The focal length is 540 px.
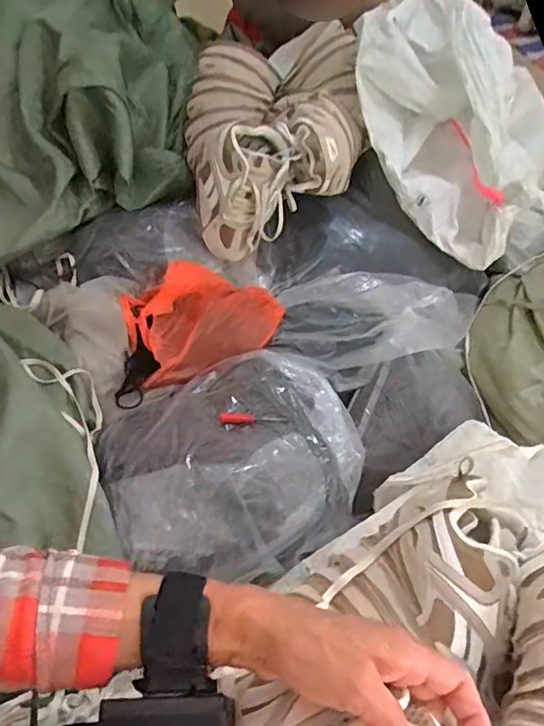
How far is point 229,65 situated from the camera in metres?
1.04

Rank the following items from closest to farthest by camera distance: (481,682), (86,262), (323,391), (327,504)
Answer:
(481,682), (327,504), (323,391), (86,262)

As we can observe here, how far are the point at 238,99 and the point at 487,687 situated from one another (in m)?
1.03

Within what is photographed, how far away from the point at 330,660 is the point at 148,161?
1.00 meters

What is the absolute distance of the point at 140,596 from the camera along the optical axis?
0.931 ft

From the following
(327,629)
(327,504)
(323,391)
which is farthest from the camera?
(323,391)

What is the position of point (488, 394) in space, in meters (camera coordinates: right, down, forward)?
(0.373, 0.055, 0.939)

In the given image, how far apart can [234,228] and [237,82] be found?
0.33 metres

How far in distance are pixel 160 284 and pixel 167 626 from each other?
69.5cm

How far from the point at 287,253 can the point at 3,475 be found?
608mm

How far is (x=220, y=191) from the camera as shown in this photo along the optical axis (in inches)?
36.24

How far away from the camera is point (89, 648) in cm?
27.0

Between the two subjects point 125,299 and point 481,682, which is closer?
point 481,682

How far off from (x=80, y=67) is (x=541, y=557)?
1075 millimetres

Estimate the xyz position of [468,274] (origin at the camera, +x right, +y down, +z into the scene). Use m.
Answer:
(0.386, -0.174, 1.080)

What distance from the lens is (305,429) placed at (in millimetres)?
764

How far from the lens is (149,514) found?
2.154ft

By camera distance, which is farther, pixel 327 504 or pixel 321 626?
pixel 327 504

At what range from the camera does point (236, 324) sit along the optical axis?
90.3 centimetres

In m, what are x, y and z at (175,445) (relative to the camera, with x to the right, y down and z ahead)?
(-0.129, 0.110, 0.703)

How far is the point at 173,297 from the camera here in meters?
0.91

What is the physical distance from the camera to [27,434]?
0.68m

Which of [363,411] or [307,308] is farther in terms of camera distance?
[307,308]
